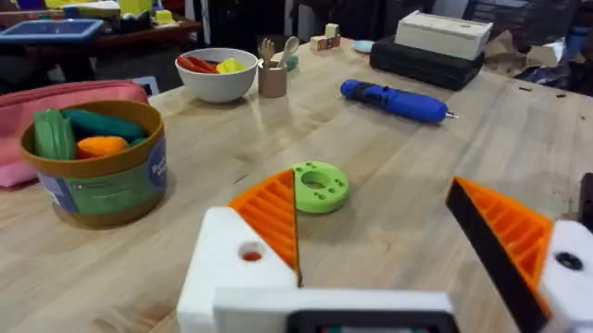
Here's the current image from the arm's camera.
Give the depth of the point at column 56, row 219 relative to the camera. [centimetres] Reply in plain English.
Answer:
The point at column 56, row 219 has a depth from the camera of 39.0 cm.
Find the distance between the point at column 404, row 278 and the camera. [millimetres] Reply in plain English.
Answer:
The point at column 404, row 278 sits 344 mm from the camera.
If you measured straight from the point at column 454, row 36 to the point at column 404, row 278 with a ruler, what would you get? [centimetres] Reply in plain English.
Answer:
The distance separating the point at column 454, row 36 and the point at column 404, row 278 is roughly 60.9 cm.
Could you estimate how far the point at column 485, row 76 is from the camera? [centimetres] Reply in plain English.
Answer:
The range from the camera to the point at column 485, row 76 is 84.5 cm.
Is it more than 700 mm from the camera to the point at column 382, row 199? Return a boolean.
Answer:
False
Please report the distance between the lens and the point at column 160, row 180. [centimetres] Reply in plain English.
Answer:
In camera coordinates, the point at column 160, row 180 has a depth of 39.7 cm.
